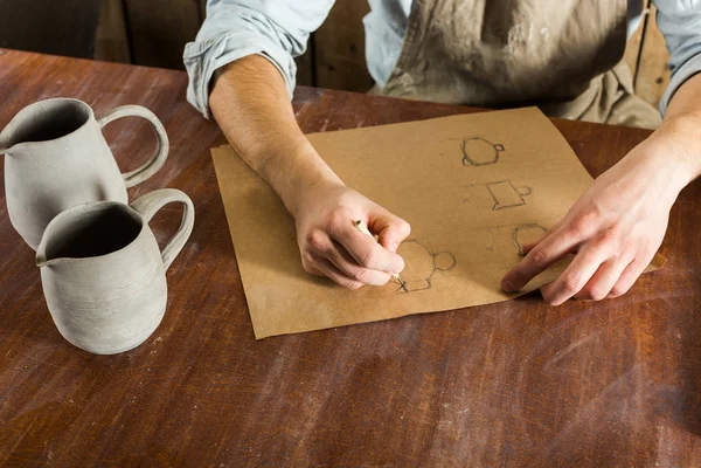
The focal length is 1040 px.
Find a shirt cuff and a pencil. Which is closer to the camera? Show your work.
Shirt cuff: at (228, 54), depth ≈ 115.3 cm
Pencil: at (367, 232), depth ≈ 93.3 cm
Comparison: 93.3 < 115.3
Answer: pencil
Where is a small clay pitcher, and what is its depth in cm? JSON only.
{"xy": [109, 270], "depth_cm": 79.9}
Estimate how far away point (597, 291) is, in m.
0.922
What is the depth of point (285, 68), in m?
1.185
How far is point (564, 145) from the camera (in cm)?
110.0
